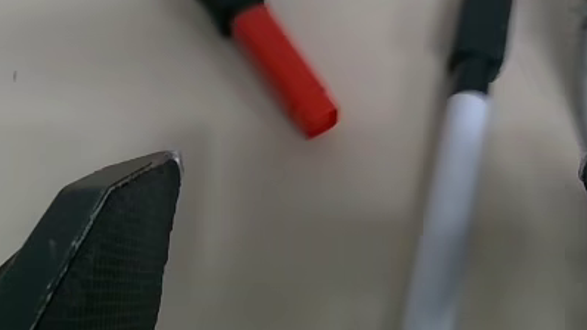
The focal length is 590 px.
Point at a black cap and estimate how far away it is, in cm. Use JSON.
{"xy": [483, 27], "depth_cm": 13.0}
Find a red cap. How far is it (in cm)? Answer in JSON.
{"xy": [285, 71], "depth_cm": 12.3}
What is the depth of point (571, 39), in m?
0.134
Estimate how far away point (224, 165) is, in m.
0.121
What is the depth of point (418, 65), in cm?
13.1
